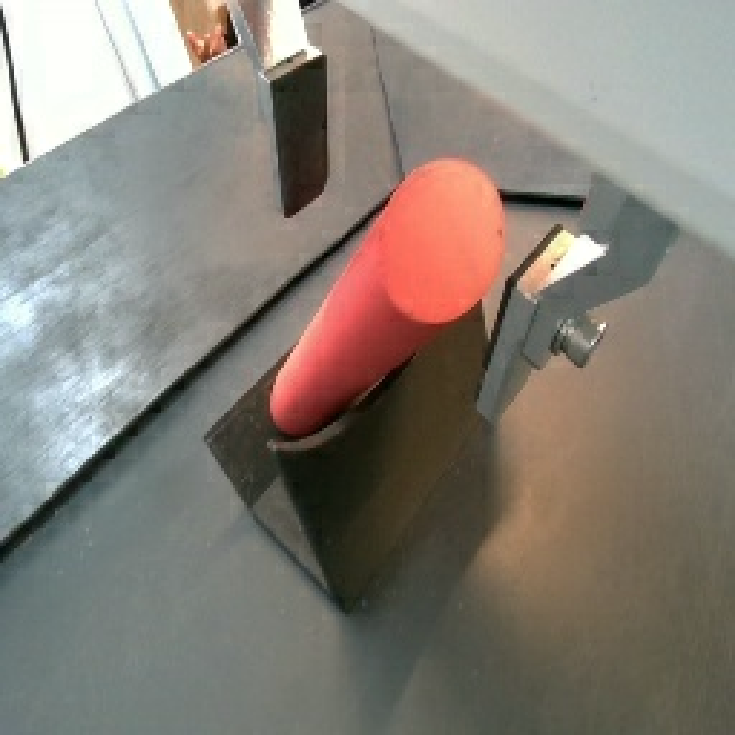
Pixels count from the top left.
[INFO] farther target (pixel <133, 701>, pixel <322, 104>): pixel <133, 701>
[INFO] pixel <446, 564> depth value (cm): 19
[INFO] camera-nearest of pixel <61, 693> and pixel <492, 670>: pixel <492, 670>
[INFO] proximity winner pixel <222, 581> vs pixel <18, 139>: pixel <222, 581>
[INFO] Euclidean distance pixel <492, 670> to pixel <322, 104> (cm): 16
[INFO] d(pixel <133, 701>, pixel <61, 693>) (cm): 5
[INFO] pixel <222, 581> distance from pixel <446, 564> (cm): 11
